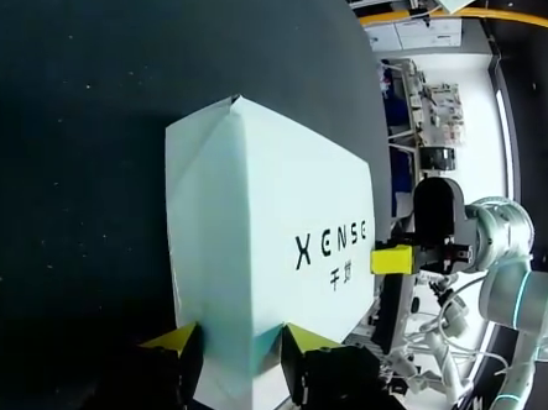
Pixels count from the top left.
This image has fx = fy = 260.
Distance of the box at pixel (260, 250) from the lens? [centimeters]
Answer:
9.7
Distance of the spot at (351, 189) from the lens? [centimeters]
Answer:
19.5
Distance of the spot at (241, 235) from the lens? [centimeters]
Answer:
9.3
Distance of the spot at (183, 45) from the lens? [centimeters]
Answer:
11.3
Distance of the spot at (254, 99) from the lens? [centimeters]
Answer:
16.1
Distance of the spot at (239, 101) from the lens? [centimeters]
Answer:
9.2
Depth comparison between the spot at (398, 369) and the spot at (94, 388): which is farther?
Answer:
spot at (398, 369)
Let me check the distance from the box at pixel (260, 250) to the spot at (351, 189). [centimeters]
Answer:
12.1
